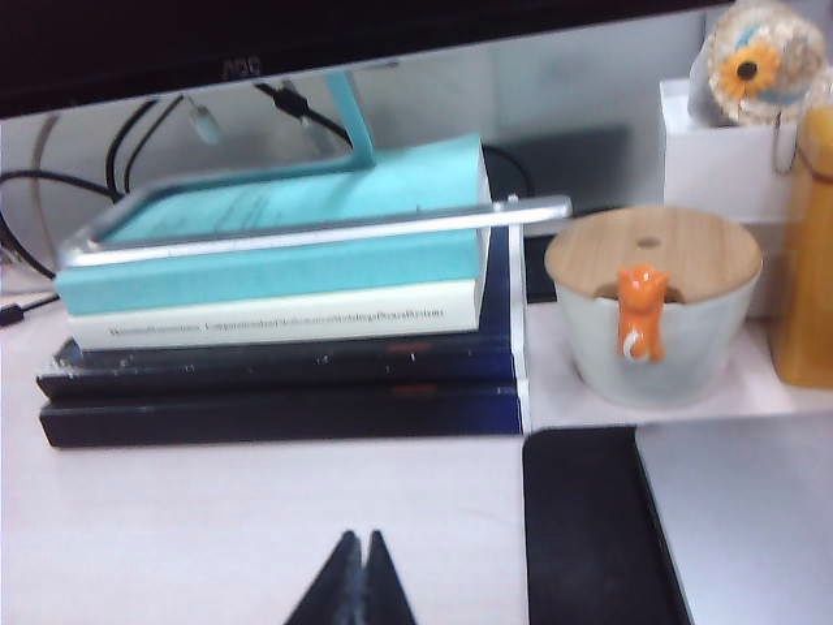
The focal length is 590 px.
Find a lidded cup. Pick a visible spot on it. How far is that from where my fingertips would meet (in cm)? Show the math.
Where the fingertips would meet: at (368, 541), depth ~ 9.6 cm
Lidded cup: at (650, 313), depth ~ 26.4 cm
Ahead = object depth - fingertip depth = 26.4 - 9.6 = 16.8 cm
Right of the fingertips ~ 10.9 cm
Down from the fingertips ~ -3.6 cm
Total distance = sqrt(ahead**2 + right**2 + down**2) = sqrt(16.8**2 + 10.9**2 + (-3.6)**2) = 20.3 cm
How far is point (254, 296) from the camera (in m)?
0.346
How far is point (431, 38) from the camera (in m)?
0.327
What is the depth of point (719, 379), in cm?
32.6
